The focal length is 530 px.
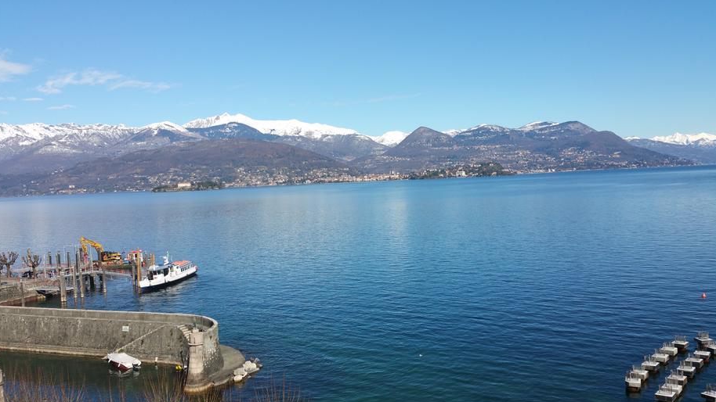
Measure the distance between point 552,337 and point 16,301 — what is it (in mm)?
55355

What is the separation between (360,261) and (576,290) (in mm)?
30394

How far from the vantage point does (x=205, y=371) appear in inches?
1330

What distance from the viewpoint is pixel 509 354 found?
37.1 meters

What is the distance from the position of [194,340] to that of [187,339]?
926 millimetres

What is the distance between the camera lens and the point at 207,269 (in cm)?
7577

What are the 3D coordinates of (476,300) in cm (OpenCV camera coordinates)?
(1144, 965, 5102)

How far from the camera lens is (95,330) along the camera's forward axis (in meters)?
39.9

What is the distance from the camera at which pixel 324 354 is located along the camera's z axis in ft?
127

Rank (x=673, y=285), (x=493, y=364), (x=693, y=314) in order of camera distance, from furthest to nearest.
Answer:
(x=673, y=285), (x=693, y=314), (x=493, y=364)

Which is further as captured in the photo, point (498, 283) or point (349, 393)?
point (498, 283)

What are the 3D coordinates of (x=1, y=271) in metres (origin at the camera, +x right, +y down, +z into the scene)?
(-49.27, 9.84, 73.34)

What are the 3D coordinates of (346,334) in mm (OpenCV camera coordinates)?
(-920, 10853, 42904)

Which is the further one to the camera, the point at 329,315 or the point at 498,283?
the point at 498,283

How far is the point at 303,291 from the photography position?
58.5 m

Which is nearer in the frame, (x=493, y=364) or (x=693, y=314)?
(x=493, y=364)

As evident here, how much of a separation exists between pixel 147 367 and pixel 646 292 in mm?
45094

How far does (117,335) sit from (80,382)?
15.8 feet

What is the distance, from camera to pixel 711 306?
46495mm

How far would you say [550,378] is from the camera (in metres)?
32.9

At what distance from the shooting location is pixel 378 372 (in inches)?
1379

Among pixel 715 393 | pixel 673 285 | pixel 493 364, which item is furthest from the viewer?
pixel 673 285

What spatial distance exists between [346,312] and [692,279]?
36736 millimetres
